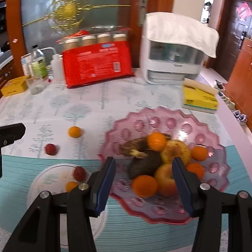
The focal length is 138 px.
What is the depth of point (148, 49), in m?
0.44
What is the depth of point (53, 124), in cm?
36.6
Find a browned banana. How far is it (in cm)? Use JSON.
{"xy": [134, 147], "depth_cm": 25.6}
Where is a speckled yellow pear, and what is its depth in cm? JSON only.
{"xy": [175, 151], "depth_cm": 28.1}
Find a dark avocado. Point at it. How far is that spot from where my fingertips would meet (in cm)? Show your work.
Where the fingertips would meet: at (144, 161), depth ~ 12.9 cm
Dark avocado: at (144, 166), depth ~ 25.4 cm
Forward = object depth - fingertip depth = 25.4 - 12.9 = 12.5 cm
Right of the fingertips ~ 0.1 cm
Down from the fingertips ~ 4.4 cm
Total distance = sqrt(forward**2 + right**2 + down**2) = sqrt(12.5**2 + 0.1**2 + 4.4**2) = 13.3 cm
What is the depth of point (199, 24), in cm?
39.9
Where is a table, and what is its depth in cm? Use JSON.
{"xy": [98, 101], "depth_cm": 45.5}
